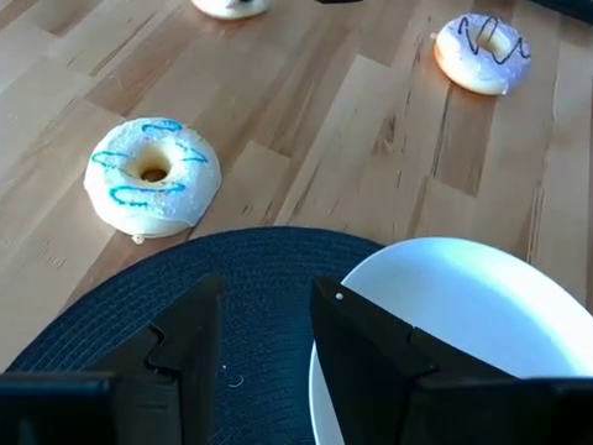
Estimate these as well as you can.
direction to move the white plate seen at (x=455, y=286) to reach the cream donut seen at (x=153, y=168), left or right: left
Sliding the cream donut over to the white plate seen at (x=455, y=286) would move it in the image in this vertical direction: down.
